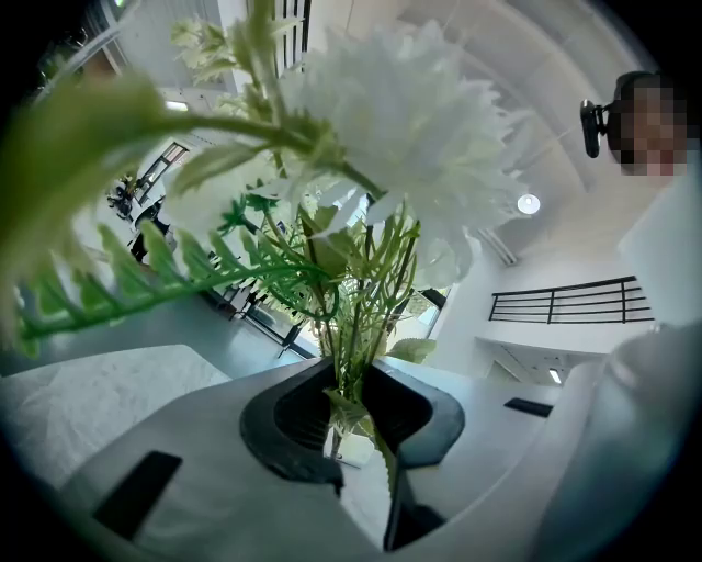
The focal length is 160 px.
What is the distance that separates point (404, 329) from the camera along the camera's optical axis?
11.772ft

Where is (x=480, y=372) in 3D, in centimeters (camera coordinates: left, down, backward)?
(-365.6, 265.3, -348.9)

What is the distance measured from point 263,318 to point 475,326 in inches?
198.86

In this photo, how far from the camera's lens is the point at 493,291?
3.870m

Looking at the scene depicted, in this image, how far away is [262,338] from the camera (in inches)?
102.92

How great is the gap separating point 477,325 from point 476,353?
774 millimetres

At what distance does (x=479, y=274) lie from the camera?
386.8 cm

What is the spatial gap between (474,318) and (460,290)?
90.0 centimetres

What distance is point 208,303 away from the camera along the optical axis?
2.248 m

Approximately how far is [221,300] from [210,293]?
311 mm

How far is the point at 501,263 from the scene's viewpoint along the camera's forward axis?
4.089m

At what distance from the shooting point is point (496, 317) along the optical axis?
11.649 ft

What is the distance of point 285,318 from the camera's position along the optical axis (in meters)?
3.128

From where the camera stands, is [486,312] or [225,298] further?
[486,312]

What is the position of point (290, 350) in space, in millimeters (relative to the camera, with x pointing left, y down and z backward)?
(1139, 1437, -2971)

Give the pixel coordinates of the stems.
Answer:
(349, 329)
